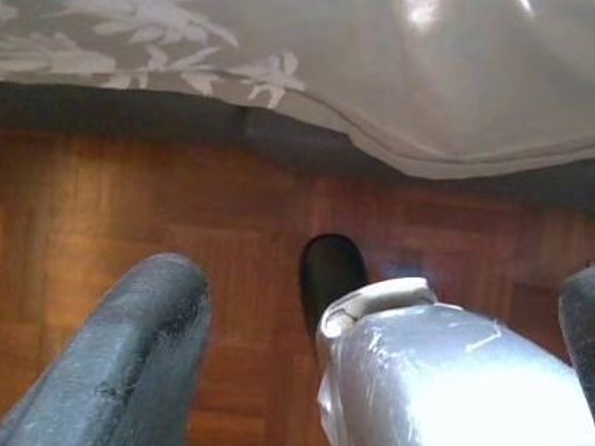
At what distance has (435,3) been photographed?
0.242 meters

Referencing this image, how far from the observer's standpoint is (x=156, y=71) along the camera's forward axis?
0.388 meters

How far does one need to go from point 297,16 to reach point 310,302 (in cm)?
38.0

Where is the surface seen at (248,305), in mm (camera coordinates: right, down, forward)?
(-57, 95, 675)

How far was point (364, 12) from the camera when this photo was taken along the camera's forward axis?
0.844 ft

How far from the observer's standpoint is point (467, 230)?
2.157 ft

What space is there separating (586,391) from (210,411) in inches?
24.97

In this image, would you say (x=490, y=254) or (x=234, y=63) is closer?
(x=234, y=63)

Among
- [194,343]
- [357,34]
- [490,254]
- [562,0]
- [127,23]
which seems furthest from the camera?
[490,254]

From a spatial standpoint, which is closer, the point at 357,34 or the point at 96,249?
the point at 357,34

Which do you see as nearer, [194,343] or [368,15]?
[194,343]

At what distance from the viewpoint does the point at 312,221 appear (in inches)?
26.33

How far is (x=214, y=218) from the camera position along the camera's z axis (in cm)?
67.5

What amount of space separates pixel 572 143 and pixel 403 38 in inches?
5.38

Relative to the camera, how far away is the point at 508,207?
2.146 ft

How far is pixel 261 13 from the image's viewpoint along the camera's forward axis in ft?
0.917

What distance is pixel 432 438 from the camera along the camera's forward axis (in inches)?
5.31

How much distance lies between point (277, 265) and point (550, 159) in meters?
0.373

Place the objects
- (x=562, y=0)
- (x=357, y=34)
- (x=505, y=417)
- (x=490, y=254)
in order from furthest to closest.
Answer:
(x=490, y=254) > (x=357, y=34) > (x=562, y=0) > (x=505, y=417)

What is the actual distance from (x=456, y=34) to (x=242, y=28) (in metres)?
0.107

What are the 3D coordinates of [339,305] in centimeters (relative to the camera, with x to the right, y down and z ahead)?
(2.4, 4.7, 33.3)

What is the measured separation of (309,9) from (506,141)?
13.4 cm

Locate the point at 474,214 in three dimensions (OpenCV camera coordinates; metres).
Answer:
(0.201, -0.010, 0.656)
